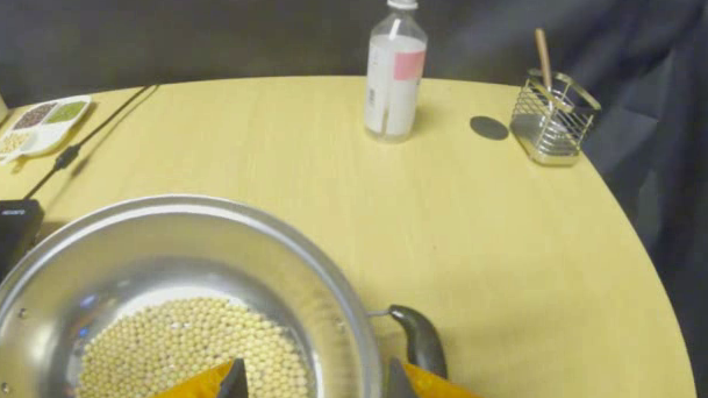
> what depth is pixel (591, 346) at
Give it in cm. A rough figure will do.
Its depth is about 26 centimetres.
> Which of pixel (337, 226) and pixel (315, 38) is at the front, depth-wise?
pixel (337, 226)
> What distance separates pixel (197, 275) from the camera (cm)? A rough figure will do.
The camera is 27 centimetres from pixel (197, 275).
